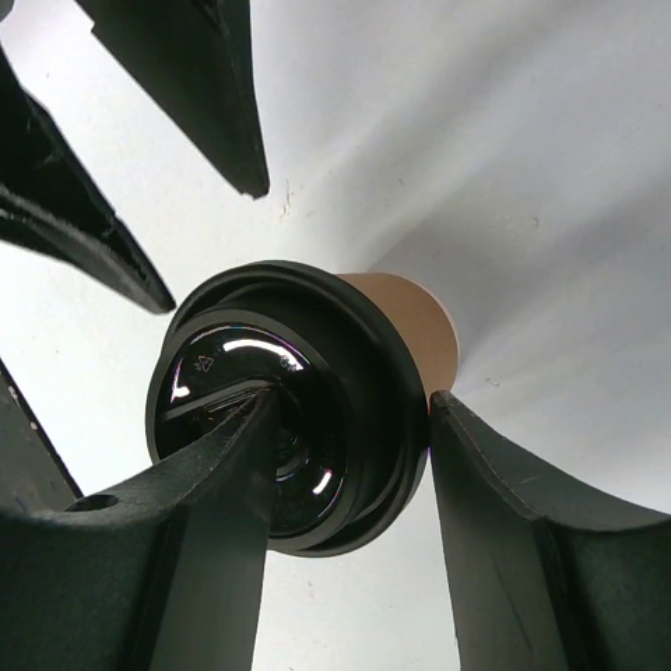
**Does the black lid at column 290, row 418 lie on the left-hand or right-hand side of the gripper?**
Left

